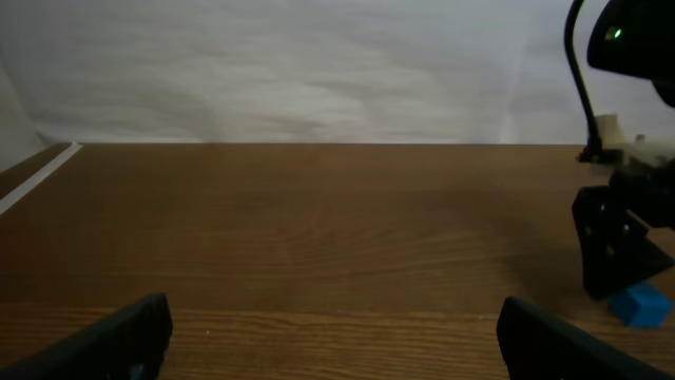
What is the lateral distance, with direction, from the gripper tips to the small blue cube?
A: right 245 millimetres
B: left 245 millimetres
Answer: A
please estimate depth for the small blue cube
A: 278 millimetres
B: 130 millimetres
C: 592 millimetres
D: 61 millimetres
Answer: A
